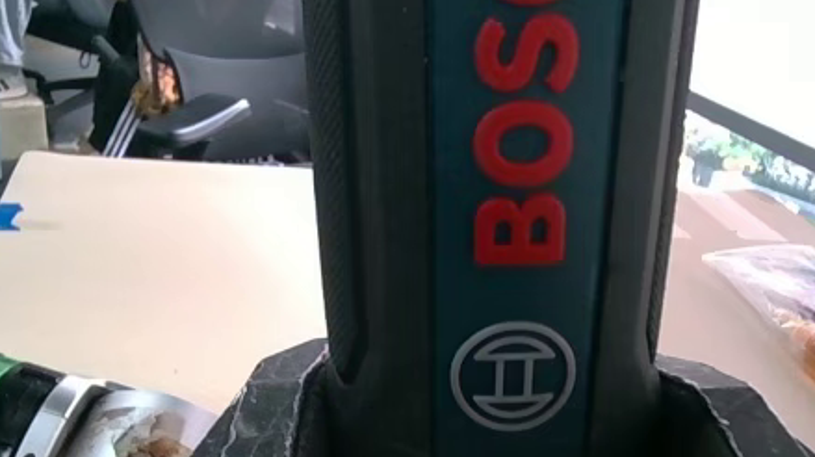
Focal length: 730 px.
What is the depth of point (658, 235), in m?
0.066
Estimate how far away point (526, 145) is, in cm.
6.0
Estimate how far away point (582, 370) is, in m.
0.068
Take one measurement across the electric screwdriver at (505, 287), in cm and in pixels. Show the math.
Physical size ~ 3.2 cm
Edge pixels: (325, 287), (659, 287)
Apparent size = 659 - 325 = 334 px
